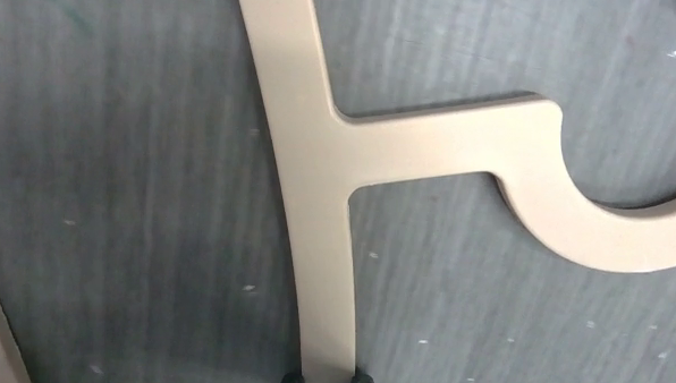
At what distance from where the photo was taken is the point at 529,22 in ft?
0.33

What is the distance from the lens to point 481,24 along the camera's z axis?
0.10 metres

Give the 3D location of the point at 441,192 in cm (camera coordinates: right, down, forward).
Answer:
(2.6, 0.0, 12.1)

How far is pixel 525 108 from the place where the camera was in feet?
0.35

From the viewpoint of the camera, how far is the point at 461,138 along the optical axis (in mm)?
111

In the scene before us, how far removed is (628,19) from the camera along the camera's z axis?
10.5cm

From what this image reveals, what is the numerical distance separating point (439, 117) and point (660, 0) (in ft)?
0.18

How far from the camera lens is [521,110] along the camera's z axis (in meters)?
0.11

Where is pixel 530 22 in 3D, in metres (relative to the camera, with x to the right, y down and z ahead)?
(0.039, -0.035, 0.099)

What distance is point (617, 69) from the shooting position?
112 millimetres

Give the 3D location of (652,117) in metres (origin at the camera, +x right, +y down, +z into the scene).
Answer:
(0.077, -0.018, 0.119)

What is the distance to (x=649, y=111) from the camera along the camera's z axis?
118mm

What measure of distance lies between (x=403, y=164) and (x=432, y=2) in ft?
0.12

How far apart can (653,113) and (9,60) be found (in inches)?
5.66

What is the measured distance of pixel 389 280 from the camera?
12.9 centimetres
